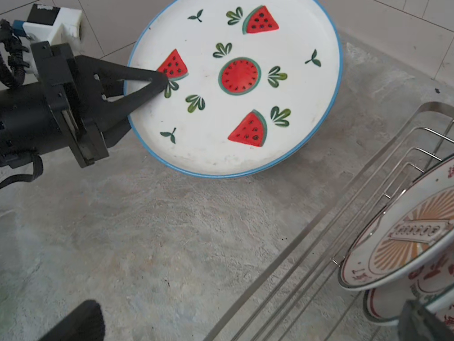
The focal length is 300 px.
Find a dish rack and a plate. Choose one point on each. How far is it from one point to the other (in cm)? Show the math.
Dish rack: pixel (292, 339), depth ≈ 31.2 cm
Plate: pixel (241, 42), depth ≈ 30.7 cm
Offset in the image plane ≈ 28.8 cm
Depth offset = 31.2 - 30.7 = 0.5 cm
Straight-line distance = √(offset in the image plane² + depth offset²) = √(28.8² + 0.5²) = 28.8 cm
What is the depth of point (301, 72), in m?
0.279
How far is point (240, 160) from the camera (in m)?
0.261
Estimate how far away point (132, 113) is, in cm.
28.5
